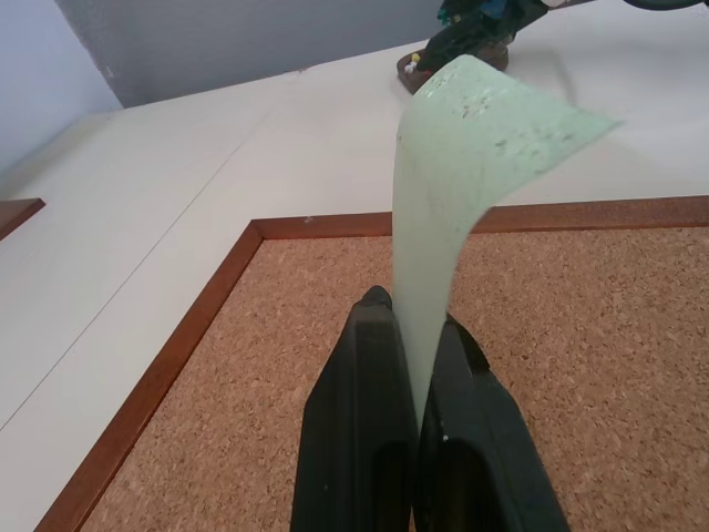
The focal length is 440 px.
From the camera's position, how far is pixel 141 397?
0.186 m

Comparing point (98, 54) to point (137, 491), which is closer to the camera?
point (137, 491)

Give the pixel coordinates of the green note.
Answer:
[465,143]

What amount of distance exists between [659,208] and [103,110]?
84.3 cm

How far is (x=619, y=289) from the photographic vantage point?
0.522 feet

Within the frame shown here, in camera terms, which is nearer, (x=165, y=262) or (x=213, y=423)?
(x=213, y=423)

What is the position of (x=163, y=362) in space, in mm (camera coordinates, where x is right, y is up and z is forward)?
(-87, -43, 198)

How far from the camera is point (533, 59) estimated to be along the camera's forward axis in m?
0.350

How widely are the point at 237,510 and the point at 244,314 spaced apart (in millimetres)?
92

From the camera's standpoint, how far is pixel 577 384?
13.8 cm

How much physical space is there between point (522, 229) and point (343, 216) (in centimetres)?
9.6

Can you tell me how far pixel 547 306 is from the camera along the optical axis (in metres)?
0.163

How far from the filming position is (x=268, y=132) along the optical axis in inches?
16.42

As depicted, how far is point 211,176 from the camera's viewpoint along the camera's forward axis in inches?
14.85

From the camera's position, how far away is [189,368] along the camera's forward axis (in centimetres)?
19.4

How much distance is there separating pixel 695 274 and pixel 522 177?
0.130 m

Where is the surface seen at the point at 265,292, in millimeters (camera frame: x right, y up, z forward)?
(-44, -12, 218)

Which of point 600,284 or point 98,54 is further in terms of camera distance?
point 98,54
